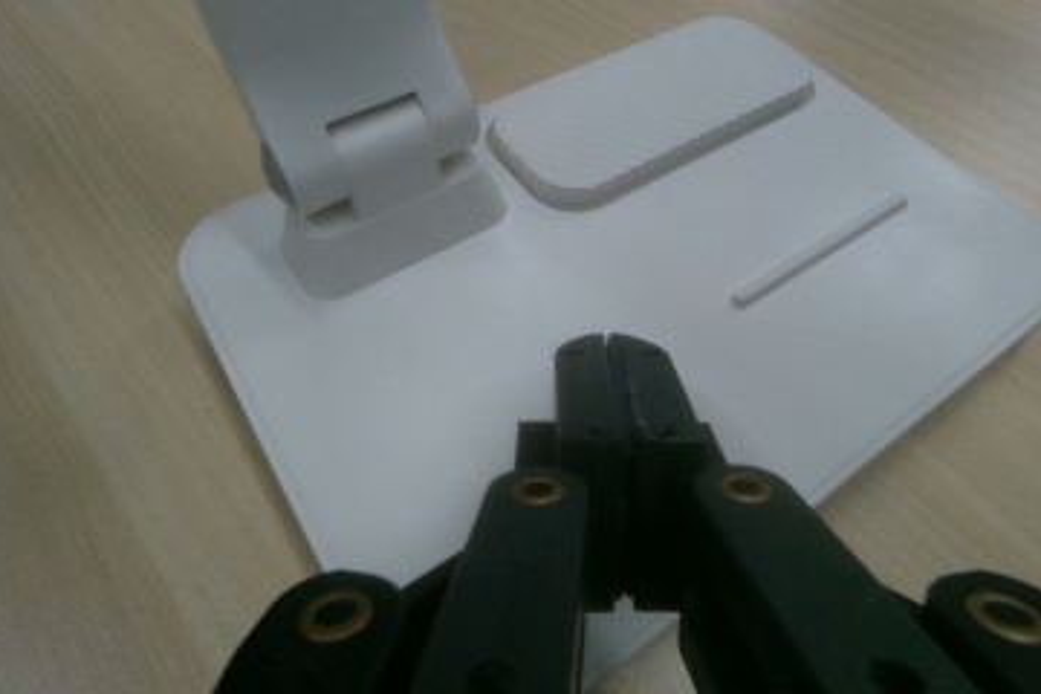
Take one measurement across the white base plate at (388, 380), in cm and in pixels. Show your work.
Actual size ≈ 17.5 cm
Opposite edges: (249, 415), (1040, 228)
Size in pixels = √((1040 − 249)² + (415 − 228)²) = 813 px
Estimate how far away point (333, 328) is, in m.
0.12
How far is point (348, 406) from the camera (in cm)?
11.5
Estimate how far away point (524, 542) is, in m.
0.06
